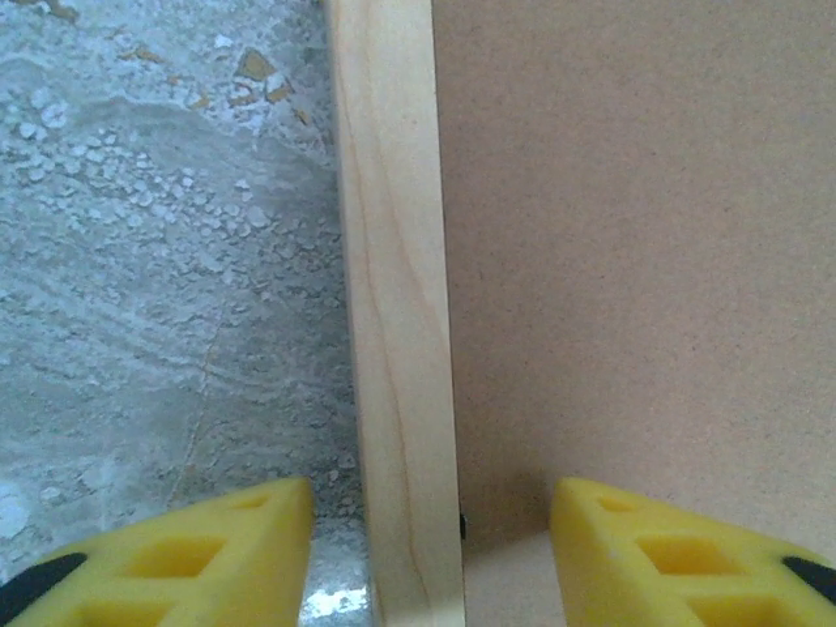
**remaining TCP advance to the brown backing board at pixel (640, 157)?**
The approach-axis offset between the TCP and the brown backing board at pixel (640, 157) is 1.4 in.

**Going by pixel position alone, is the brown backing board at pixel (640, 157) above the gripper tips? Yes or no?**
Yes.

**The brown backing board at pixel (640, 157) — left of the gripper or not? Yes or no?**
No.

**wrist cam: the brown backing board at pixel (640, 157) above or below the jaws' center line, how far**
The up/down offset of the brown backing board at pixel (640, 157) from the tool axis, in the gripper's frame, is 2.2 in up.

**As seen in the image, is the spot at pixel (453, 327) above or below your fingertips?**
In the image, the spot at pixel (453, 327) is above the fingertips.

